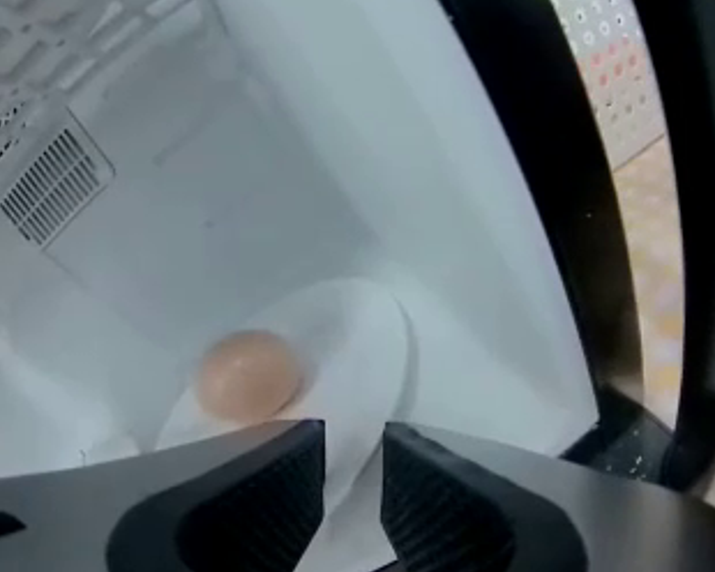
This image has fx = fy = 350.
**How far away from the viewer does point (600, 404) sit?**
8.9 centimeters

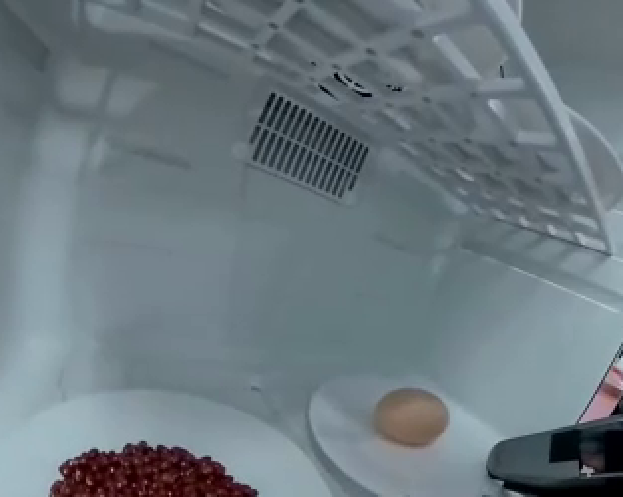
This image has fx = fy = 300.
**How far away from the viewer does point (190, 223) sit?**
22.0 centimeters

